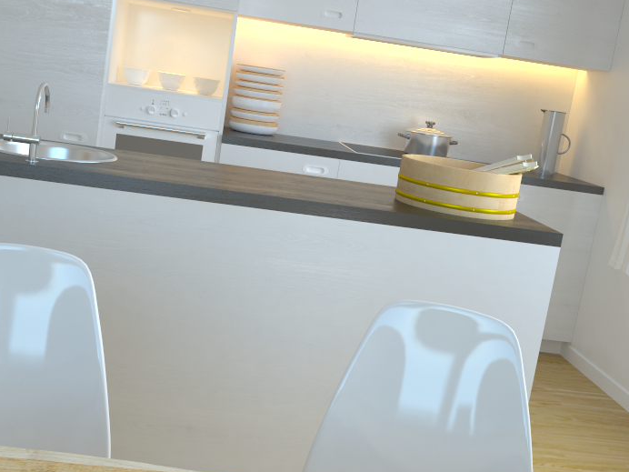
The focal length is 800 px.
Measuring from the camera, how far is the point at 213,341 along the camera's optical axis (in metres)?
2.28

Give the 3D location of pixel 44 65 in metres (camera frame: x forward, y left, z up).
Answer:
(3.77, 1.29, 0.82)

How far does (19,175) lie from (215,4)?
6.44 feet

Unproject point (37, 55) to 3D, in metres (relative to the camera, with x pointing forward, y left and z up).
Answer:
(3.76, 1.32, 0.86)

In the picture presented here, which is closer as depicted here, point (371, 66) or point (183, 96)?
point (183, 96)

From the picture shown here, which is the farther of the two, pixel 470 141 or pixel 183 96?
pixel 470 141

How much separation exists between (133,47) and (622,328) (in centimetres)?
291

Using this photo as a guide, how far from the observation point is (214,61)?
4431 millimetres

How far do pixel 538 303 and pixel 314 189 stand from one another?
29.2 inches

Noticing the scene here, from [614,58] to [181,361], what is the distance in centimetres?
309

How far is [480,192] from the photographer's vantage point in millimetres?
2373

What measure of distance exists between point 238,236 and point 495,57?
2559 millimetres

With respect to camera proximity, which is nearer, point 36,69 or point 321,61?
point 36,69

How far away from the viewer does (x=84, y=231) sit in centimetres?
217

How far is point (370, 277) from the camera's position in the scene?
230 cm

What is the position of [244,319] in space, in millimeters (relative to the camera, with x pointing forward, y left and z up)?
(2280, 200, -236)

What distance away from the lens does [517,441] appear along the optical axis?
1468 millimetres

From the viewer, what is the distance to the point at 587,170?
444 centimetres

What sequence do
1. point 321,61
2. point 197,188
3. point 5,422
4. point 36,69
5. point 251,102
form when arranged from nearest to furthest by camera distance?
point 5,422, point 197,188, point 36,69, point 251,102, point 321,61

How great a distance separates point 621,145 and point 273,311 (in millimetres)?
2569

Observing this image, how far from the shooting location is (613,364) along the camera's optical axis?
13.0ft

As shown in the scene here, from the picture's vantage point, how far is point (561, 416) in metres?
3.57

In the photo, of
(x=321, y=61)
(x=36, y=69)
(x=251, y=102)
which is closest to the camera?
(x=36, y=69)
